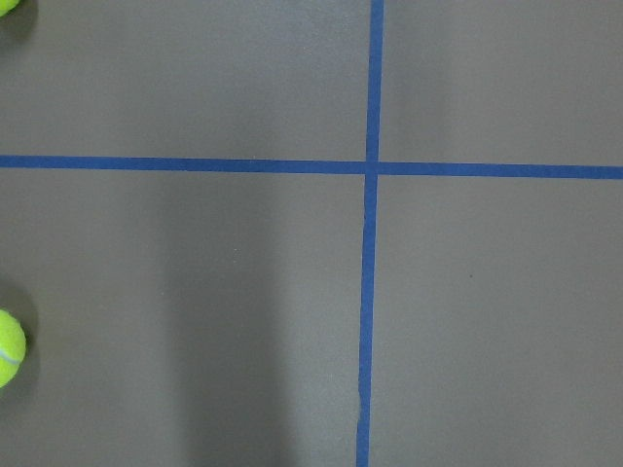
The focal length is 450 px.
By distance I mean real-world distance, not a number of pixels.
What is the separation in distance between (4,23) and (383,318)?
0.386m

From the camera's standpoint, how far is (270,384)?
36.6cm

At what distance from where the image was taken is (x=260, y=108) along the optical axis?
35.6 centimetres

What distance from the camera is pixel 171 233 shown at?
0.362 metres

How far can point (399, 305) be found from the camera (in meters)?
0.360

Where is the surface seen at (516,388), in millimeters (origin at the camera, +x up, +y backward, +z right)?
(-126, -361, 165)

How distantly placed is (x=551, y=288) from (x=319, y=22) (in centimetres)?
27.8

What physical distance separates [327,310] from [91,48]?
283 mm

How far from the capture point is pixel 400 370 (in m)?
0.362

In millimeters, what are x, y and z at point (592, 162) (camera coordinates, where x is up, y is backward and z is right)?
(54, -350, 219)

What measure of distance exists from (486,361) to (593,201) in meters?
0.151

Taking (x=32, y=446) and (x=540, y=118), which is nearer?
(x=540, y=118)

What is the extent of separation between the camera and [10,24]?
35.8cm

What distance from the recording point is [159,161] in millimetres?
359

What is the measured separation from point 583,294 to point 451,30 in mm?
232

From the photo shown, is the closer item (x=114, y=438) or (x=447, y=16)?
(x=447, y=16)

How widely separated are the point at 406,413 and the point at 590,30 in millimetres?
334

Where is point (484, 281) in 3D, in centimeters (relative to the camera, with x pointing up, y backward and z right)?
(-4.0, -35.7, 13.7)

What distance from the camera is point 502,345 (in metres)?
0.359

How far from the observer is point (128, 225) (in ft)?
1.192
